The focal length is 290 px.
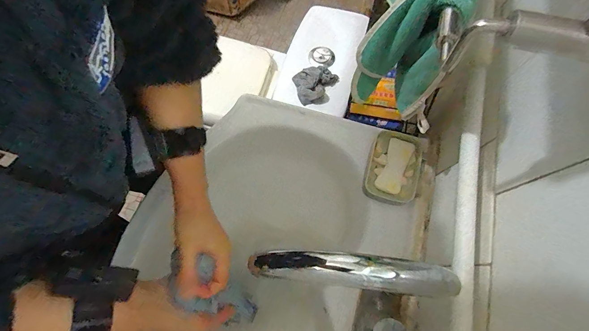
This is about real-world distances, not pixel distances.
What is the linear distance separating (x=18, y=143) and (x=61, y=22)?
0.083m

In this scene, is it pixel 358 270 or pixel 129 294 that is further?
pixel 129 294

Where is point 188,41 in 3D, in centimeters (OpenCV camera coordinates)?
(-11.5, -13.3, 31.5)

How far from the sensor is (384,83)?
50.7 cm

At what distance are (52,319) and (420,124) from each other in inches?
17.54

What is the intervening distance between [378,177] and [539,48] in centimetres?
35.4

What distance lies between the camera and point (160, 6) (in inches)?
11.06

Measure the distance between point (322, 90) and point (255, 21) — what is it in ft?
3.857

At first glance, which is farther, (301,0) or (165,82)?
(301,0)

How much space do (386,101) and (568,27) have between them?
0.369 m

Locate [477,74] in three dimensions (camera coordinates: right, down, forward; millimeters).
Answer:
(238, -119, 380)

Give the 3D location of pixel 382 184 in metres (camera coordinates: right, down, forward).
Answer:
(0.151, 0.033, 0.498)

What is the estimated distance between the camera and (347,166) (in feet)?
1.796

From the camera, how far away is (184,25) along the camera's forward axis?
0.304 meters

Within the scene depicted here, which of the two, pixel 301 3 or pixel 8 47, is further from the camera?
pixel 301 3

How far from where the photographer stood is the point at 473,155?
1.087ft

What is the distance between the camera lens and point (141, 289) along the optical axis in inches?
13.58

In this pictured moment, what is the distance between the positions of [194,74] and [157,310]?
28.2 cm

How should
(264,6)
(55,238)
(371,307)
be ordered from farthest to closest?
1. (264,6)
2. (371,307)
3. (55,238)

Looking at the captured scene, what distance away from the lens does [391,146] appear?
522mm

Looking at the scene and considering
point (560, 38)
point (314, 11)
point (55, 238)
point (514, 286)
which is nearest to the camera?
point (560, 38)

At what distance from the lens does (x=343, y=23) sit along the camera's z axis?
80.7 cm

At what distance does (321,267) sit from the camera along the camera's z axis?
0.207 m
